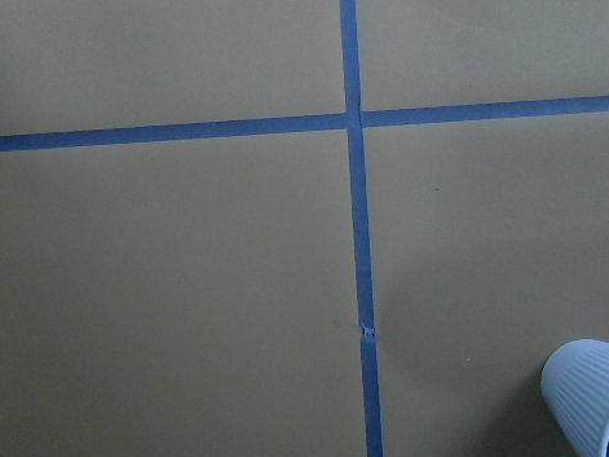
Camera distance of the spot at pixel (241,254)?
38.0cm
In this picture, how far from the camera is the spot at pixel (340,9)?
37.0cm
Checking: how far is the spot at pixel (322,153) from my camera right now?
37.6cm
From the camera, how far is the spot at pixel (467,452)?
38.6cm
